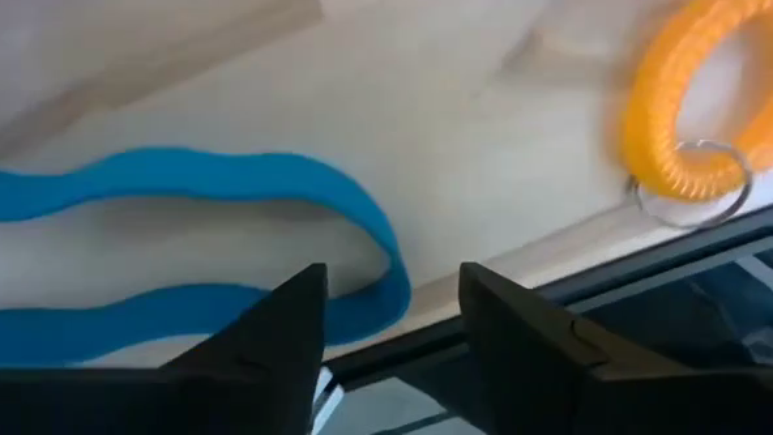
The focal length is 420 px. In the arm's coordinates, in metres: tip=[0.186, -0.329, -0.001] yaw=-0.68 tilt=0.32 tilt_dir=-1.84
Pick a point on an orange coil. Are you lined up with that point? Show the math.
Orange coil: pixel (682, 178)
Going straight down, the gripper lands at: (395, 266)
Error right in the picture: about 0.071 m
Error up in the picture: about 0.024 m
Picture right, in the arm's axes = (cos(yaw), sin(yaw)) = (cos(-0.68), sin(-0.68)) = (0.778, -0.629)
Picture up, in the arm's axes = (-sin(yaw), cos(yaw)) = (0.629, 0.778)
Move = error right * picture right + error up * picture up = 0.071 * (0.778, -0.629) + 0.024 * (0.629, 0.778) = (0.070, -0.026) m
Target = tip + move = (0.186, -0.329) + (0.070, -0.026) = (0.256, -0.355) m
Distance to move = sqrt(0.070^2 + (-0.026)^2) = 0.075 m
Lined up (within 0.02 m)? 0.075 >= 0.02, so no
